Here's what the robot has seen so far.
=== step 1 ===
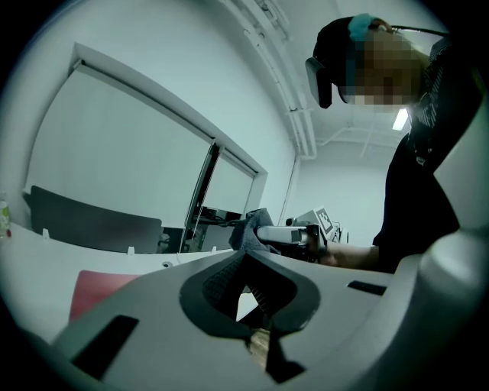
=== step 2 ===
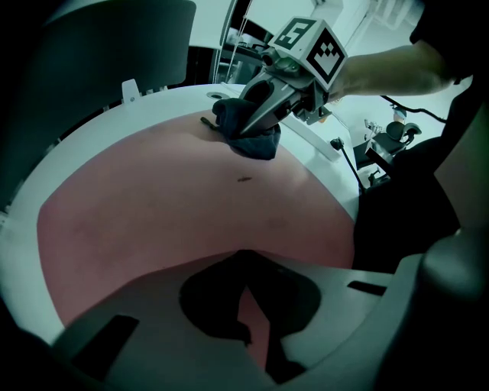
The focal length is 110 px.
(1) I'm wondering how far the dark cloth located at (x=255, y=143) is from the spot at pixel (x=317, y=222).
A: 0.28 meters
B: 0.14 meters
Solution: B
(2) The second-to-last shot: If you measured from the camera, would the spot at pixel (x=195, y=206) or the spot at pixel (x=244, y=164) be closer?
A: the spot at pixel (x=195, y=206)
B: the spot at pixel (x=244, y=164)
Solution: A
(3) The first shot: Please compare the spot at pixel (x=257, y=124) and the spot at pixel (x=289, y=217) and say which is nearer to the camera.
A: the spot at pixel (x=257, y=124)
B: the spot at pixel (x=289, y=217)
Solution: A
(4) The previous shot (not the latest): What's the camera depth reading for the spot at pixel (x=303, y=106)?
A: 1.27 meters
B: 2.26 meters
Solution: A
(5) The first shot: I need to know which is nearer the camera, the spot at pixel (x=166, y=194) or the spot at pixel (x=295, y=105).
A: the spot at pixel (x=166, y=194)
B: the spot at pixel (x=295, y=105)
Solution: A
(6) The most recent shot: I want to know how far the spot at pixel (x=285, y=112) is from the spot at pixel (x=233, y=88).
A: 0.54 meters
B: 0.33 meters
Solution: B
